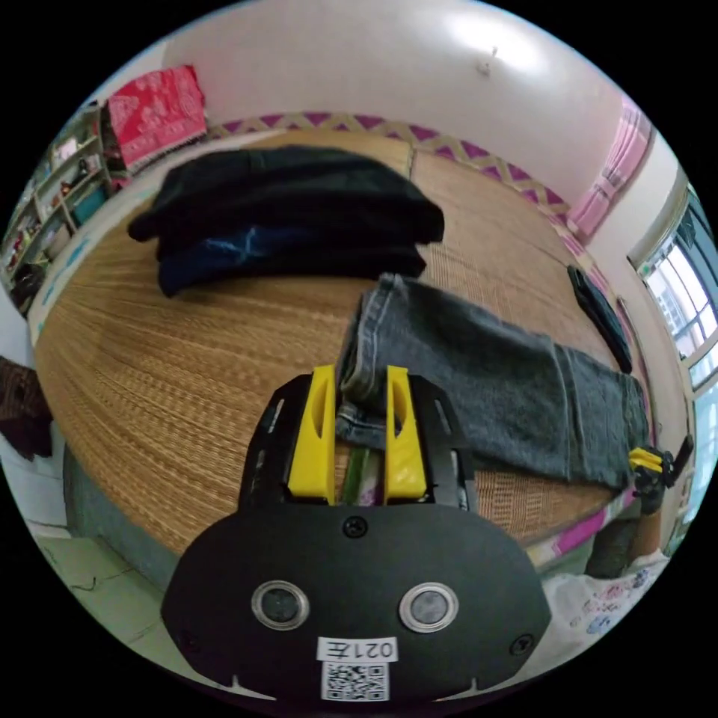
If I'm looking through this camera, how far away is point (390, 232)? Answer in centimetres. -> Around 25.3 centimetres
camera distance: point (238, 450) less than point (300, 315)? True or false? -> True
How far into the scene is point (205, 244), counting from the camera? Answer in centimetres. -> Around 18.9 centimetres
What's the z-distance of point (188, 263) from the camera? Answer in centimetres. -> Around 19.3 centimetres
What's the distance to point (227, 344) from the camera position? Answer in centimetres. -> Around 21.7 centimetres
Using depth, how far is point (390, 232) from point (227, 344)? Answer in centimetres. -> Around 25.4 centimetres
